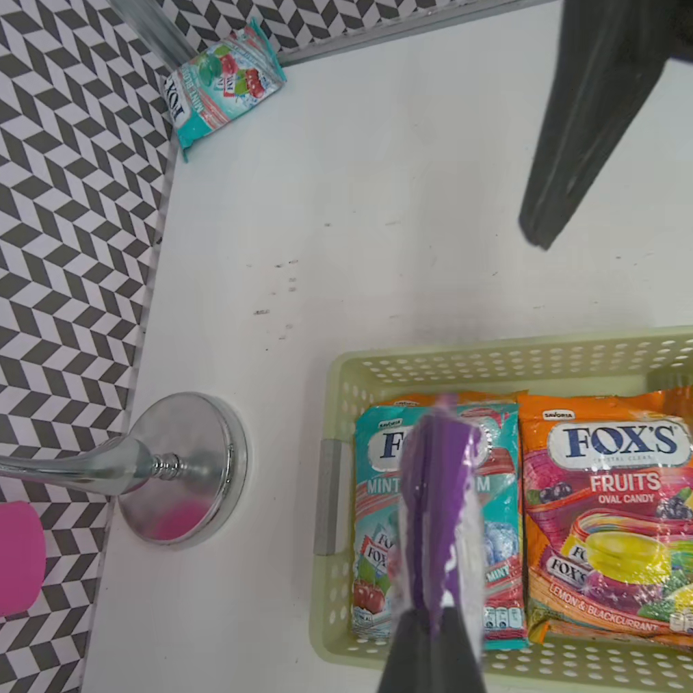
Question: What does the teal candy bag at (230, 78) measure across? (in m) Digits only.
Answer: 0.090

Question: The teal candy bag at (230, 78) is how far from the camera? (in m) Digits only.
Answer: 0.541

Question: How long is it, the teal candy bag at (230, 78)? (in m) Digits only.
Answer: 0.143

